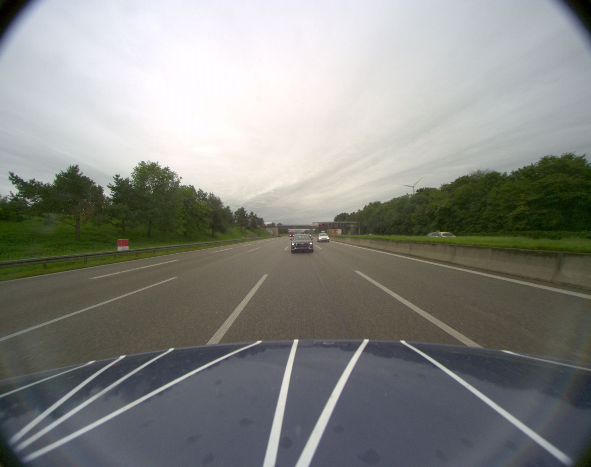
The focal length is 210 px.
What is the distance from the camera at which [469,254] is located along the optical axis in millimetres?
8141

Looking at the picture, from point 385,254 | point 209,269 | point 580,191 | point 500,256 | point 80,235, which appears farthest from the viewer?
point 580,191

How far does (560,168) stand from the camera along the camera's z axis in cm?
3399

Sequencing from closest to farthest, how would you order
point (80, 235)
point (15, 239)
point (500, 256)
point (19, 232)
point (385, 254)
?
point (500, 256)
point (385, 254)
point (15, 239)
point (19, 232)
point (80, 235)

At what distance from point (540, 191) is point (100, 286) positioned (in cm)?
5329

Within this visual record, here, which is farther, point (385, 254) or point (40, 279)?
point (385, 254)

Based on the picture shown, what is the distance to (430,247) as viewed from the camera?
34.8 ft

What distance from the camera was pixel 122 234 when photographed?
31.2 meters

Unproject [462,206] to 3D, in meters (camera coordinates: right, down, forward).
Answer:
(38.15, -6.82, 47.66)

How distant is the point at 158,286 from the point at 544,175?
55768 mm

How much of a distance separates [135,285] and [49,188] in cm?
2283

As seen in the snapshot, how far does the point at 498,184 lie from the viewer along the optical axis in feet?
139

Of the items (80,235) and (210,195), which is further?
(210,195)

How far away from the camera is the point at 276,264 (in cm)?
1143

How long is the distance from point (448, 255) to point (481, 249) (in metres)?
1.47

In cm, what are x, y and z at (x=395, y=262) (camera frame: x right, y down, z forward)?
(514, 138, 1075)

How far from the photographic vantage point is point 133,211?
30.6m

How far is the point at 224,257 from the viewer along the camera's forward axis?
1592 centimetres

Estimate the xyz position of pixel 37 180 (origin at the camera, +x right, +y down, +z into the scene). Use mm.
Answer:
(-26786, -5706, 21474)

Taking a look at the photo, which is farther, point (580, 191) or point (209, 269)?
point (580, 191)

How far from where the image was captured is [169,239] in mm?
39348

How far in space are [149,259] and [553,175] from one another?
189ft

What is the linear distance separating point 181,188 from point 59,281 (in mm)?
40662
